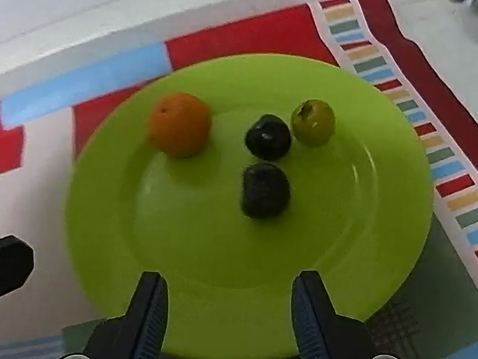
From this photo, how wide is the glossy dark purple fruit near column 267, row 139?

2.7 cm

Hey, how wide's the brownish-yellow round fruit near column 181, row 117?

4.0 cm

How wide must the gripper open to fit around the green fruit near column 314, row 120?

2.7 cm

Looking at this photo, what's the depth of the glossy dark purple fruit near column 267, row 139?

25.8 cm

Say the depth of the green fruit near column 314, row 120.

25.7 cm

